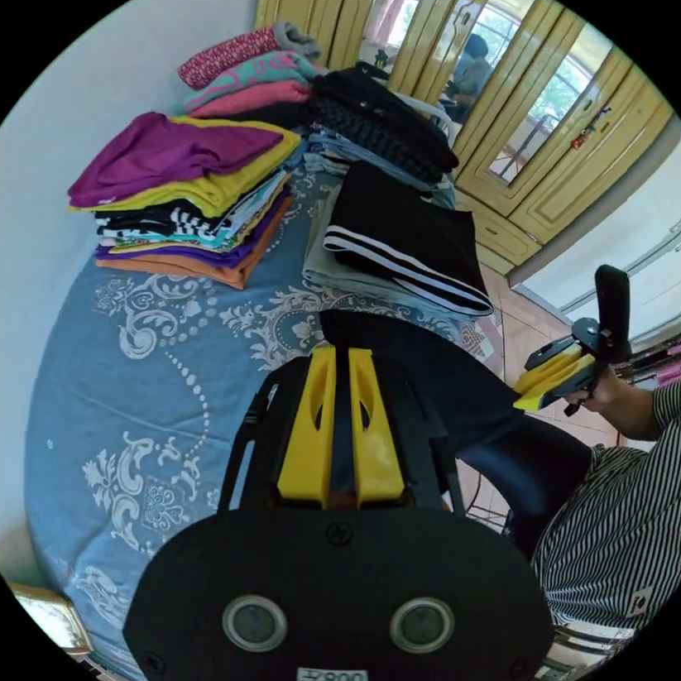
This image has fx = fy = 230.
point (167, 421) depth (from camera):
36.1 cm.
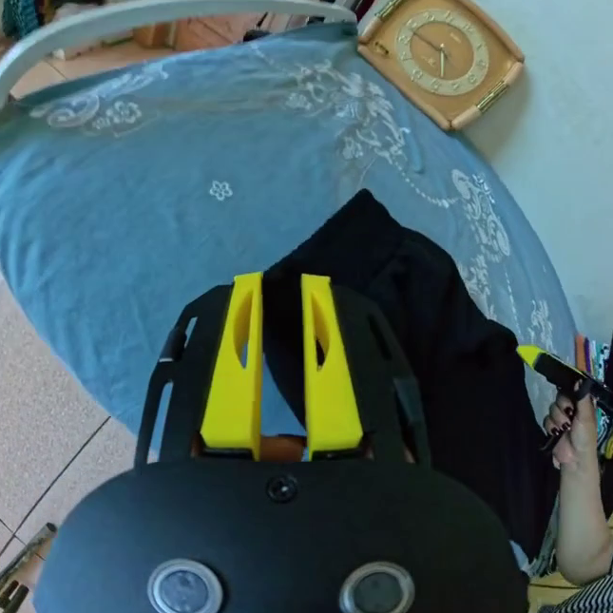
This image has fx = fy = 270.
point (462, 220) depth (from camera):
49.6 cm.
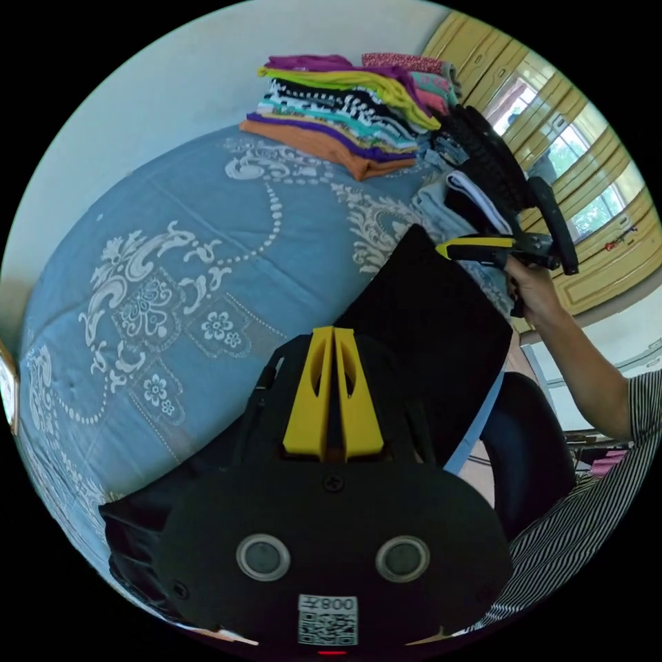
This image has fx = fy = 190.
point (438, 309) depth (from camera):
30.6 cm.
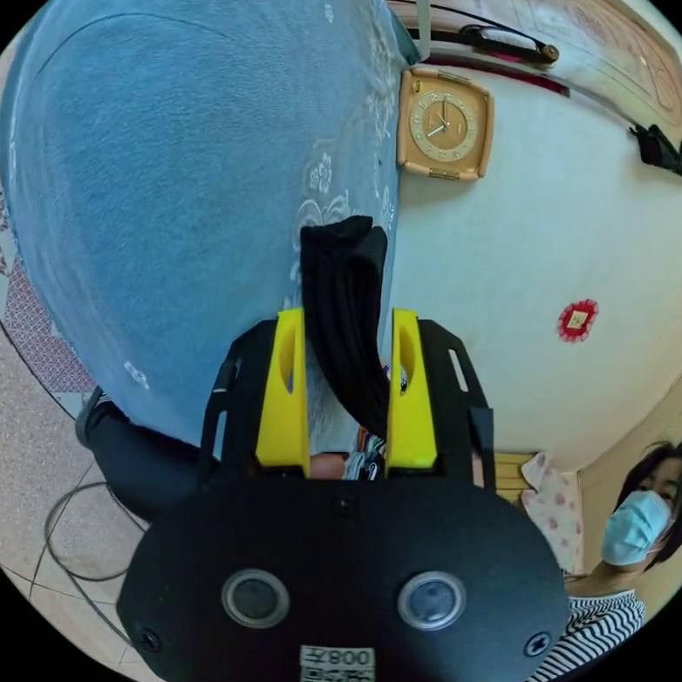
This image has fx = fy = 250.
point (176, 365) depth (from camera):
11.3 cm.
